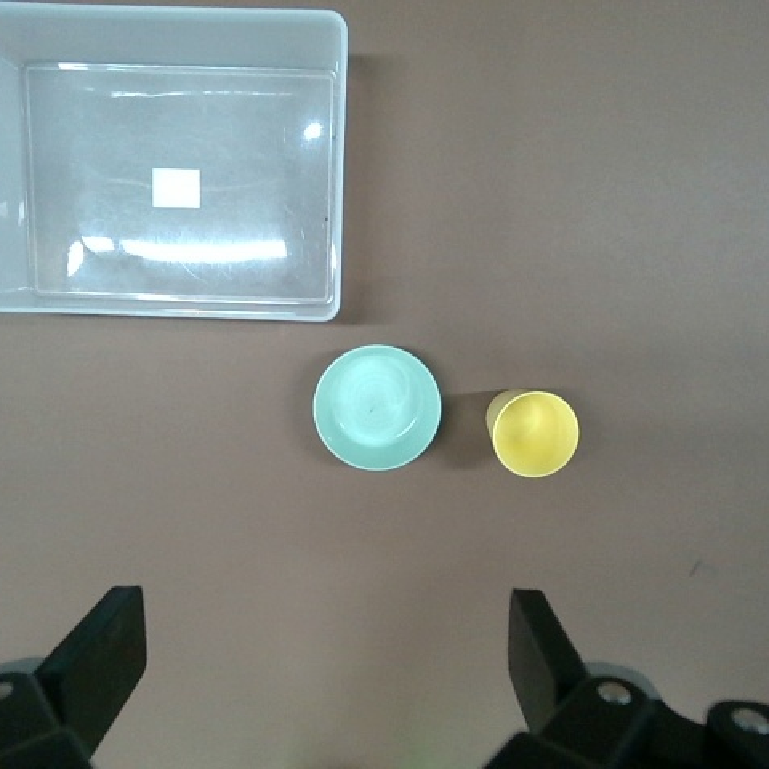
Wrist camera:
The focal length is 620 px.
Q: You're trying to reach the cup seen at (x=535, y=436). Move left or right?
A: I'm going with right.
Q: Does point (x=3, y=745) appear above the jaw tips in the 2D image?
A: No.
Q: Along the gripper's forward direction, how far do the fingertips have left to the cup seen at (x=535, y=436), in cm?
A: 41.7 centimeters.
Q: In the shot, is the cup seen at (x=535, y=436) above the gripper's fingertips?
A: Yes.
